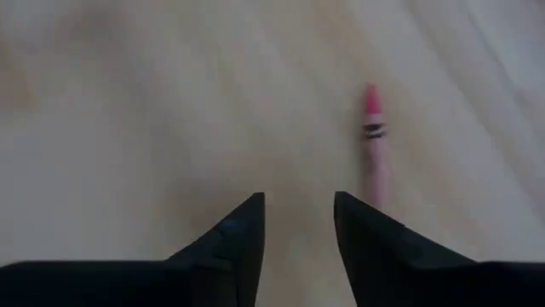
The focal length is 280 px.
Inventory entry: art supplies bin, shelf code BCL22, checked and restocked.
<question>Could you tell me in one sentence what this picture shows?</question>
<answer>A crayon lies on a pale, wood-grained surface, with a robot gripper's dark fingers at the bottom of a dim, slightly blurry view.</answer>
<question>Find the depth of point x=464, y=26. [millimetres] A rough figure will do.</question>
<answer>123 mm</answer>
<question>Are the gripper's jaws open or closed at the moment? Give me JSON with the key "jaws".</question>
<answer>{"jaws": "open"}</answer>
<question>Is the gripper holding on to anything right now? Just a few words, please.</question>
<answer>Nothing, it's empty.</answer>
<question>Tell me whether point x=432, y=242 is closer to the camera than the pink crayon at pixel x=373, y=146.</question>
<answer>yes</answer>
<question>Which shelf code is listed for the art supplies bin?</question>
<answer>The art supplies bin is listed under shelf code BCL22.</answer>
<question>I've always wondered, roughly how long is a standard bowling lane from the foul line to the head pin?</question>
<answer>A standard bowling lane is 60 feet, or about 18.3 metres, from the foul line to the head pin.</answer>
